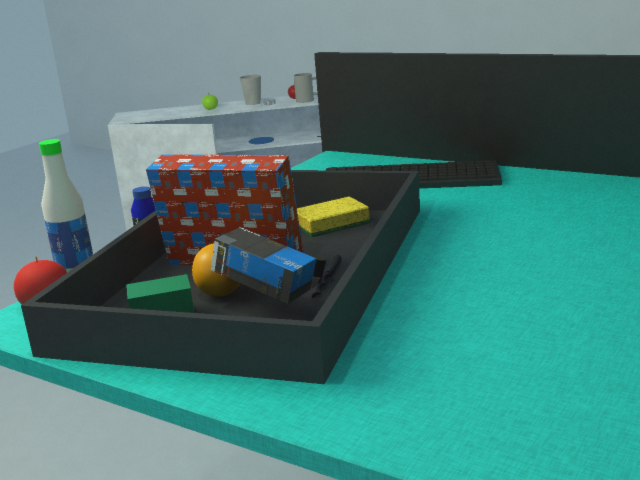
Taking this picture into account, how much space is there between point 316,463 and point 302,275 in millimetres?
301

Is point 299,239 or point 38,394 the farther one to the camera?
point 38,394

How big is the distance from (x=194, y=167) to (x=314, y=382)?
1.408 feet

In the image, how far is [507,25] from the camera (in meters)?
3.63

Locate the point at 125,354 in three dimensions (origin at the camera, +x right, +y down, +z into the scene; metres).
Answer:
(-0.243, 0.143, 1.003)

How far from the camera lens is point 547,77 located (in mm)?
1563

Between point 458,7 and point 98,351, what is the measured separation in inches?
123.67

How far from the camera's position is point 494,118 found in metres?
1.65

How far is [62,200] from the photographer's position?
1.19m

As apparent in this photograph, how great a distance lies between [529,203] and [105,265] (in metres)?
0.75

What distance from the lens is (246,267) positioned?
1.07m

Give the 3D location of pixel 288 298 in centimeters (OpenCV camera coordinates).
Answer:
(-4.1, 7.6, 104.8)

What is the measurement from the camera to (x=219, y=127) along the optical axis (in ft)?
10.99

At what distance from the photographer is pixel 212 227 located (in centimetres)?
124.5

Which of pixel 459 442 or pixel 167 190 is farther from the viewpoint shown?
pixel 167 190

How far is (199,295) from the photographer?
118.4cm

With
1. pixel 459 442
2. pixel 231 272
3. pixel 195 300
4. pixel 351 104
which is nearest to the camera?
pixel 459 442
